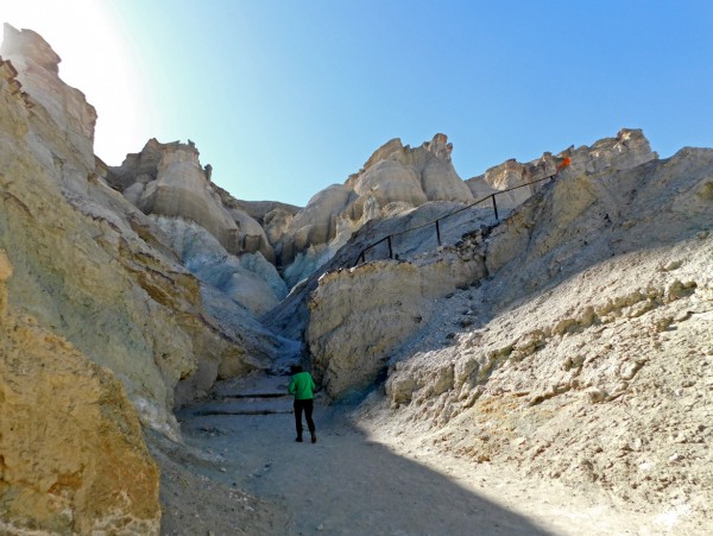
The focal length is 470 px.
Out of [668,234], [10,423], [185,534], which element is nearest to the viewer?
[10,423]

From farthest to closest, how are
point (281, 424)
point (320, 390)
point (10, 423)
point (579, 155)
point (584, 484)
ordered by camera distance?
point (579, 155), point (320, 390), point (281, 424), point (584, 484), point (10, 423)

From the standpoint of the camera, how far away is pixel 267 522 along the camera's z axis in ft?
12.9

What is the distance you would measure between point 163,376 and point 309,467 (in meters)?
3.87

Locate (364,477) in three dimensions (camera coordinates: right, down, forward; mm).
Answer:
(91, 2476, 5547)

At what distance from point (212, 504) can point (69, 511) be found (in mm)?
1437

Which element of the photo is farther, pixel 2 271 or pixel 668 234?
pixel 668 234

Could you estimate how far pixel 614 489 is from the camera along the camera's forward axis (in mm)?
4273

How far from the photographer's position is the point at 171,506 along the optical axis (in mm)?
3416

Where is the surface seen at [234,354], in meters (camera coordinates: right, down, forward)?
(-3.54, 2.52, 13.62)

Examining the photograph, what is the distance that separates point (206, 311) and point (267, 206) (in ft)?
162

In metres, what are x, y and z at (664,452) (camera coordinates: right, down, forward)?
(2.79, 1.66, 4.23)

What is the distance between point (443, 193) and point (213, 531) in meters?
39.6

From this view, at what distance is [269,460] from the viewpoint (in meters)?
6.34

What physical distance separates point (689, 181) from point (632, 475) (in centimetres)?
683

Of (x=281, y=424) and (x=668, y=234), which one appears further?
(x=281, y=424)

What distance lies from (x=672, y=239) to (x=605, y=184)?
353 centimetres

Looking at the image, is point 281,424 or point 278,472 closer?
point 278,472

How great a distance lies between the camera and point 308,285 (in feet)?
82.3

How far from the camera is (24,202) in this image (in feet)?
20.4

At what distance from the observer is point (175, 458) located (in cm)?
495

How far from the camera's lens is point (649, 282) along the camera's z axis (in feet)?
21.6

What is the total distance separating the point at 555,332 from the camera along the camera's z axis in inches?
281
